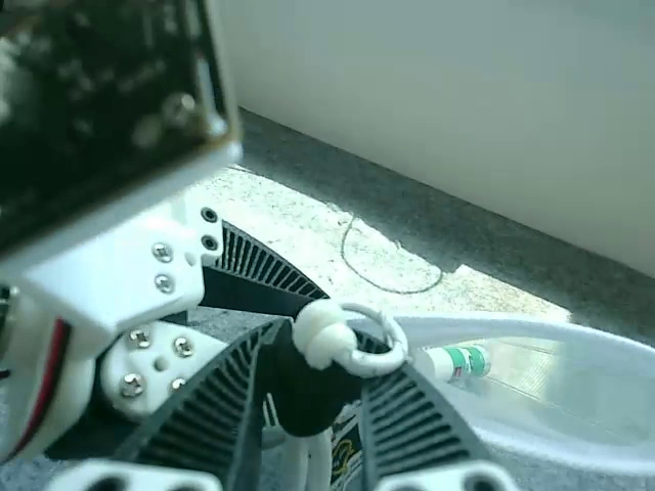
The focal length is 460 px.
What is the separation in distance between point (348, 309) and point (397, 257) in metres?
0.301

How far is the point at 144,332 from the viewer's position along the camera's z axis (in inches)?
4.57

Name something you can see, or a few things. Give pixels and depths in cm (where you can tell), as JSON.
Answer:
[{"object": "thin cable", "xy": [380, 286]}, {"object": "translucent pouch", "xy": [553, 380]}, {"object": "green band", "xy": [461, 360]}, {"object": "pale wall", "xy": [461, 102], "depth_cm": 45.8}]

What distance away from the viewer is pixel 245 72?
0.546 m

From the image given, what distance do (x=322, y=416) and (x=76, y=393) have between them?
57 millimetres

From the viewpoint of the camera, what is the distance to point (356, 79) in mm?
492

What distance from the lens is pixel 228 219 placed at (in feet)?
1.338

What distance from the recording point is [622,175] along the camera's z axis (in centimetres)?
43.0

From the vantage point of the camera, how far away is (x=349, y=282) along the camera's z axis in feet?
1.247

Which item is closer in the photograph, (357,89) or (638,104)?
(638,104)

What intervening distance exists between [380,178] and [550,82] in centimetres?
18.6

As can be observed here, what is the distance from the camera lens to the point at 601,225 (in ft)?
1.513

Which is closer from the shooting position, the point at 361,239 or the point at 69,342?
the point at 69,342

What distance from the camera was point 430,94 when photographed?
46.7cm

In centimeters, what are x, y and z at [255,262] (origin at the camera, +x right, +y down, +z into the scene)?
(-3.0, 0.6, 16.5)

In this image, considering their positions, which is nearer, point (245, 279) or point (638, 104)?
point (245, 279)

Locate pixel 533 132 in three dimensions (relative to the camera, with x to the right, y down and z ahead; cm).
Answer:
(18.6, -10.9, 44.4)
